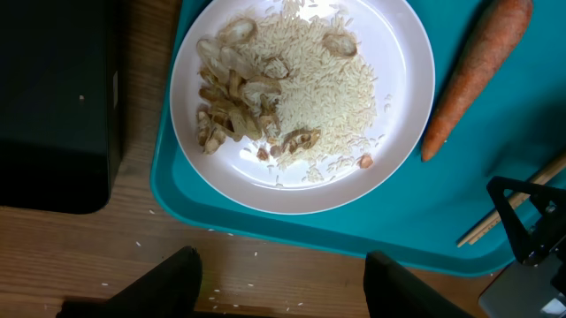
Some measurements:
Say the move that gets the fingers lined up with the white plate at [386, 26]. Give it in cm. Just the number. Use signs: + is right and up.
(+6.9, +6.9)

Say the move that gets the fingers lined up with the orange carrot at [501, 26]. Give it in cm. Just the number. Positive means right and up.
(+13.9, +6.9)

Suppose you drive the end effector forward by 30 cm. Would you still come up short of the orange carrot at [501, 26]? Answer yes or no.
No

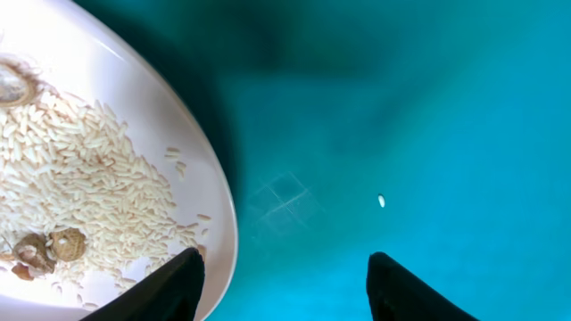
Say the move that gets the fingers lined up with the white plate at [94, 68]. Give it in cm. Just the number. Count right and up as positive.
(-6.7, +5.7)

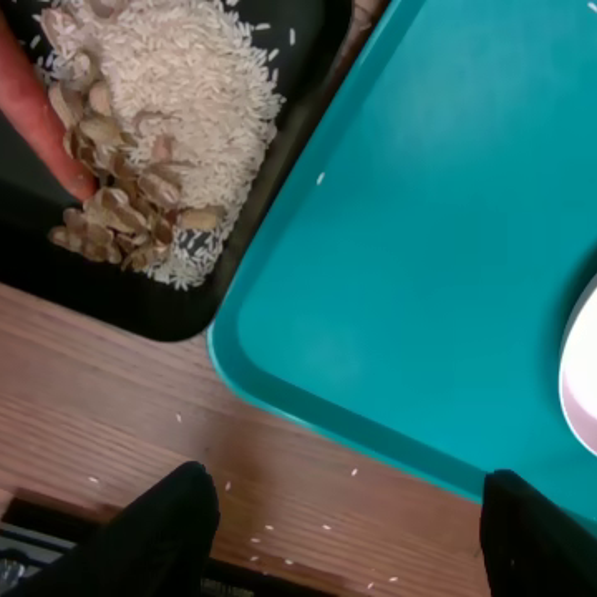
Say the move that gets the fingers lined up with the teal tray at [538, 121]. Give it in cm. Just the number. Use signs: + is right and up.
(+9.1, +3.5)

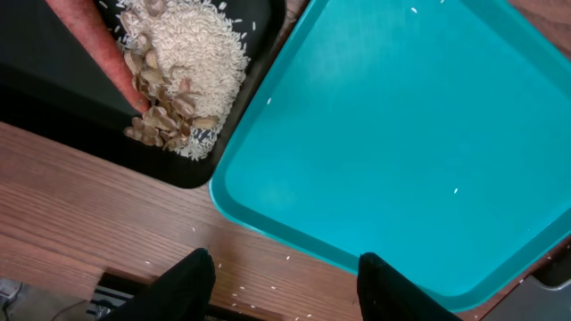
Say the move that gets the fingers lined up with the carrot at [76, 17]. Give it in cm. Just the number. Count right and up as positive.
(-15.1, +7.5)

